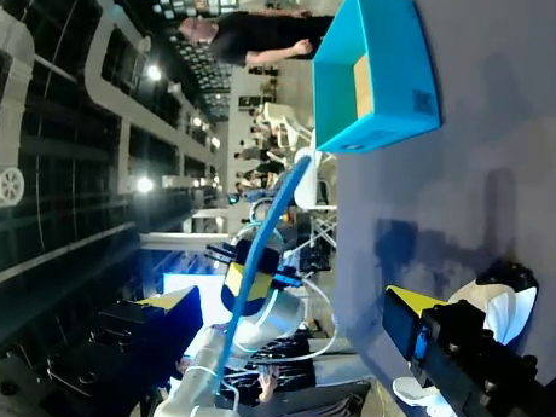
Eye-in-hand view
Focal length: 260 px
Give me the depth of the surface at 214,200. Measure in m. No need to be exact. Just the number. Answer: 7.2
Need the closer of the surface at 310,220 and the surface at 180,132 to the camera. Answer: surface at 310,220
Is it the surface at 307,226 or the surface at 358,301 that's closer to the camera? Answer: surface at 358,301
The surface at 440,44 is how far from the camera, in m? No need to be exact. Just the number. Answer: 0.3
Tell me the distance from the viewpoint to the surface at 162,32. Measure in m. No need to be exact. Just the number. Answer: 5.7
Report the point-to-point distance between the surface at 310,220 and the surface at 180,132. Measure in m. No need to be exact. Just the number. Answer: 5.9
